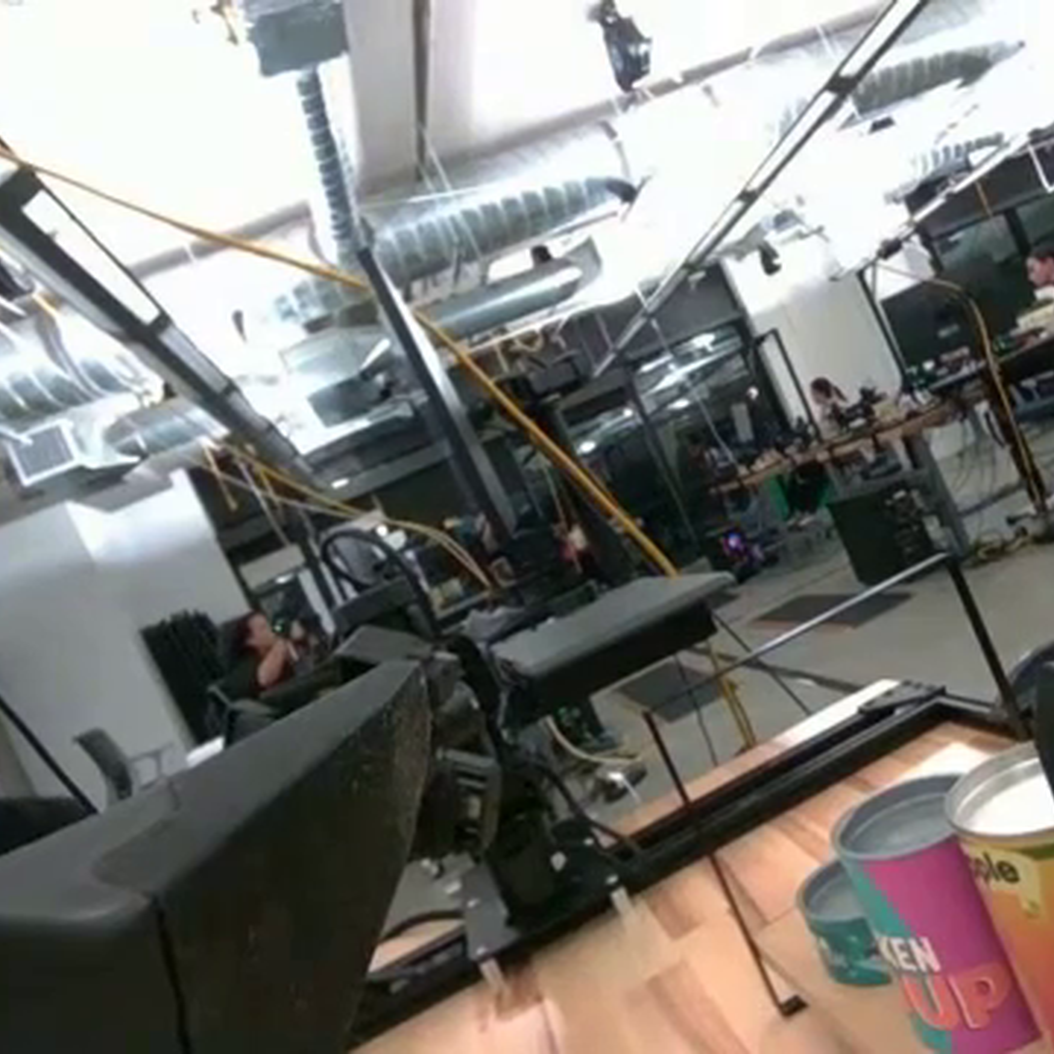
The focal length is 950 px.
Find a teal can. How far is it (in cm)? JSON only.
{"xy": [844, 950], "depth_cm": 44.0}
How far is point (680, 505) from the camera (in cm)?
487.6
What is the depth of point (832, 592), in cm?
455.9
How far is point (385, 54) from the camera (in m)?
3.39
